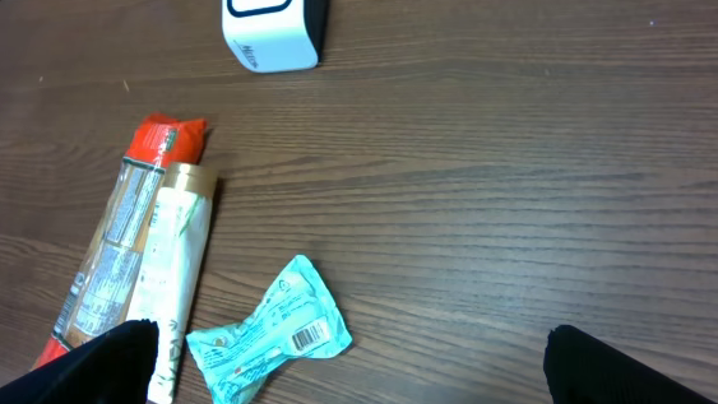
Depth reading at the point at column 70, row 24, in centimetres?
Depth: 59.0 cm.

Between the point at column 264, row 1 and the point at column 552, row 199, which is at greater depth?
My answer is the point at column 264, row 1.

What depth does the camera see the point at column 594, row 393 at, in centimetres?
7.8 cm.

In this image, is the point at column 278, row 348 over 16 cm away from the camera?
yes

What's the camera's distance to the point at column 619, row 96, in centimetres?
Looks like 32.4 cm.

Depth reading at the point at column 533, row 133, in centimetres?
I'd estimate 33.7 cm.

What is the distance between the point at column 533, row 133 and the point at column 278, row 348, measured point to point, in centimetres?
They're about 26.4 cm apart.

